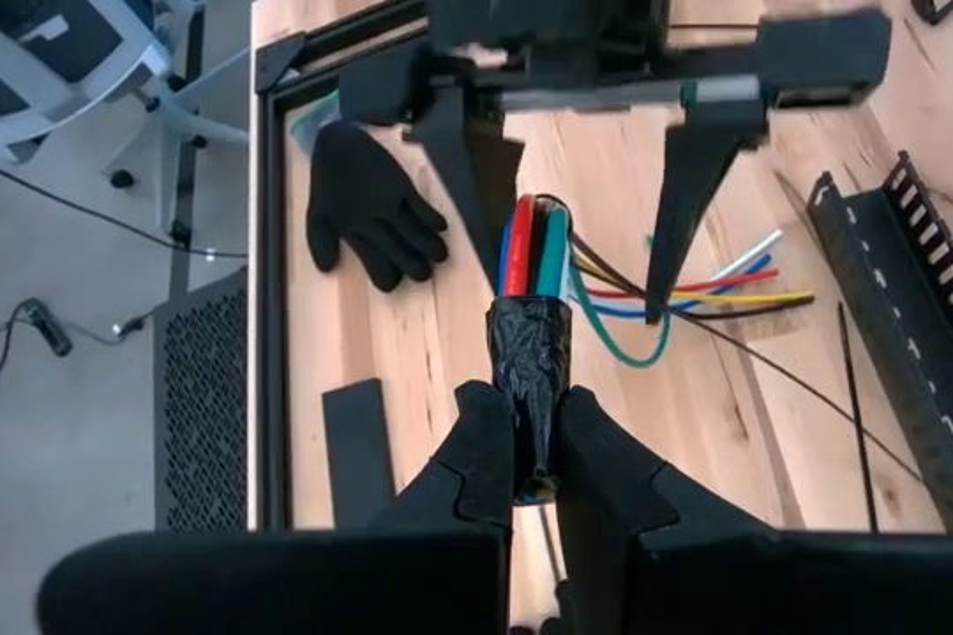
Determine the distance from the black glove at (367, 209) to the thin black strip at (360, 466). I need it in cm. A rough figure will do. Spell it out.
Twenty-two centimetres

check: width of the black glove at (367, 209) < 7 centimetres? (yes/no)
No

